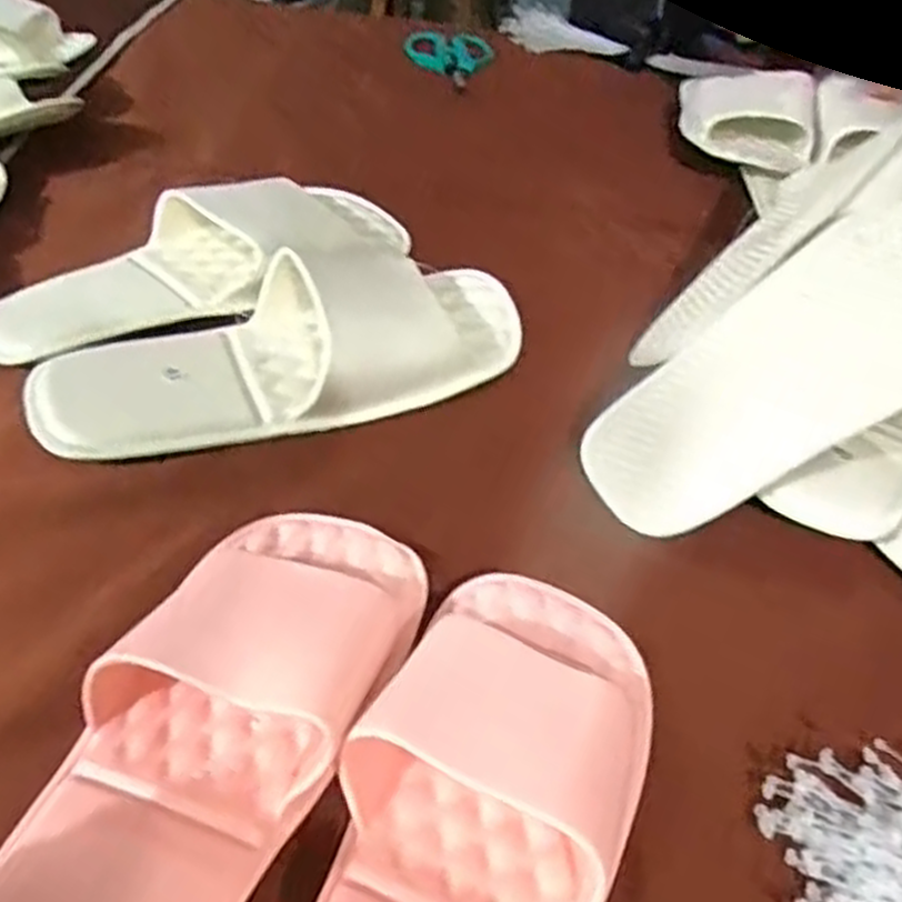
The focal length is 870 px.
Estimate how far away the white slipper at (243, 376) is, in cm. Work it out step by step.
Opposite edges: (24, 383), (516, 307)
Actual span across the line of sight ≈ 27.2 cm
Span in the image = √((516 - 24)² + (383 - 307)²) = 498 px
Depth = focal length × actual span / span in the image = 870 × 27.2 / 498 = 47.5 cm
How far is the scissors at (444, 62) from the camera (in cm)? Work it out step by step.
Opposite edges: (413, 32), (480, 69)
Actual span across the line of sight ≈ 7.6 cm
Span in the image = √((480 - 413)² + (69 - 32)²) = 77 px
Depth = focal length × actual span / span in the image = 870 × 7.6 / 77 = 85.9 cm
